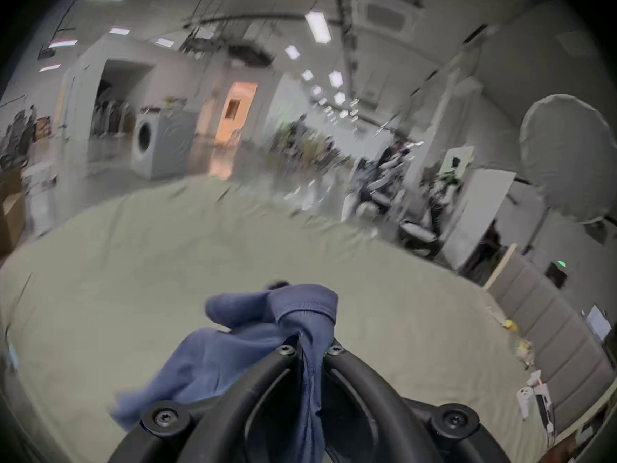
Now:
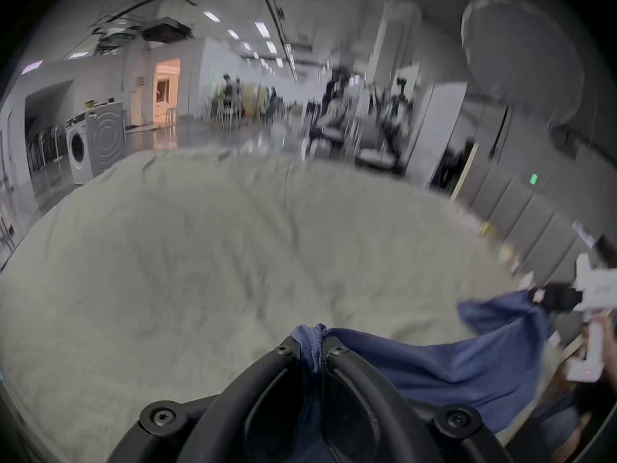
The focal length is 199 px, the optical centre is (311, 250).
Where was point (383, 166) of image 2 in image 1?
[423, 239]
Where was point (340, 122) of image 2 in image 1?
[388, 187]
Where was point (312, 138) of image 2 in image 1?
[362, 200]
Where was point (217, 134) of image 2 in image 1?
[272, 169]
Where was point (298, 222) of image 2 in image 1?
[365, 313]
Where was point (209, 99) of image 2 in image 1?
[273, 132]
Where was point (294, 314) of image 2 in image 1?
hidden
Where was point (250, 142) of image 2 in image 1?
[300, 186]
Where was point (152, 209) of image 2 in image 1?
[232, 260]
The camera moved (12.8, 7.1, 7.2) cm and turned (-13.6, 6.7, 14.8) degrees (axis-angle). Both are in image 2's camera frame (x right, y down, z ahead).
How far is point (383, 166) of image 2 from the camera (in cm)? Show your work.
In image 1: (423, 239)
Lens distortion: too large to triangulate
Estimated depth: about 242.9 cm
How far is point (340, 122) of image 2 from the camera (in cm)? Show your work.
In image 1: (388, 187)
Lens distortion: too large to triangulate
Estimated depth: about 347.9 cm
